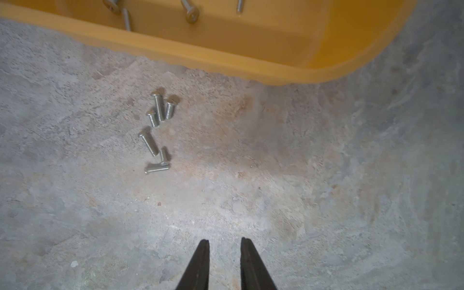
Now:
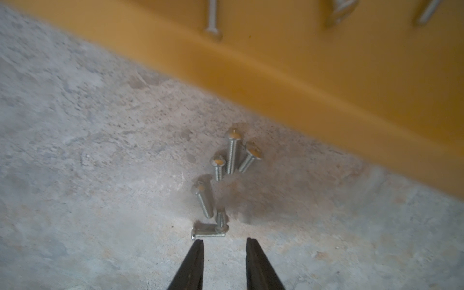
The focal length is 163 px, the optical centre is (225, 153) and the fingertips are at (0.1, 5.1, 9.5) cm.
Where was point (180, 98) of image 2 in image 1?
[123, 80]
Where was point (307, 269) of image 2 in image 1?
[236, 189]
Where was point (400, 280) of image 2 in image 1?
[308, 186]
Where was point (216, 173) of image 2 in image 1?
[151, 121]
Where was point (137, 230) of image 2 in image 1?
[110, 178]
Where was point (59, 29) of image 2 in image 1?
[52, 54]
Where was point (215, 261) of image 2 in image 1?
[169, 194]
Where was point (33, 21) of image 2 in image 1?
[38, 52]
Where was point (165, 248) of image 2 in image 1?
[131, 189]
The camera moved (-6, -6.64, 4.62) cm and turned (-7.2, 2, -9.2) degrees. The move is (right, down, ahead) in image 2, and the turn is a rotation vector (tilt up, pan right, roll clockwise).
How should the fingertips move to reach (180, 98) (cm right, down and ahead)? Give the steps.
Same point in image 1: (123, 80)
Lens distortion: small
Without the rotation = (123, 80) rotated by (7.2, -2, 9.2) degrees = (123, 34)
Parallax in y = 34 - 98 = -64 px
Pixels from centre = 34 - 153 = -119 px
Depth = (focal length * move down - pixels from centre * move ahead) / parallax = (163 * (-6.64) - (-119) * 4.62) / (-64) = (-1082.32 - (-549.78)) / (-64) = -532.54 / (-64) = 8.3 cm
Right of the camera ≈ -2.3 cm
Down from the camera ≈ -2.6 cm
Offset = (right, down, depth) - fingertips = (-2.3, -2.6, 8.3) - (0.1, 5.1, 9.5) = (-2.4, -7.7, -1.2) cm
Between the fingers? no
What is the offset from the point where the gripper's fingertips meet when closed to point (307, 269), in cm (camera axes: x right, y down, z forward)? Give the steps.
Same point in image 1: (236, 189)
Lens distortion: small
Without the rotation = (236, 189) rotated by (7.2, -2, 9.2) degrees = (226, 169)
Parallax in y = 169 - 269 = -100 px
Pixels from centre = 169 - 153 = 16 px
Depth = (focal length * move down - pixels from centre * move ahead) / parallax = (163 * (-6.64) - 16 * 4.62) / (-100) = (-1082.32 - 73.92) / (-100) = -1156.24 / (-100) = 11.6 cm
Right of the camera ≈ 6.0 cm
Down from the camera ≈ 7.8 cm
Offset = (right, down, depth) - fingertips = (6.0, 7.8, 11.6) - (0.1, 5.1, 9.5) = (5.9, 2.7, 2.1) cm
Between the fingers? no
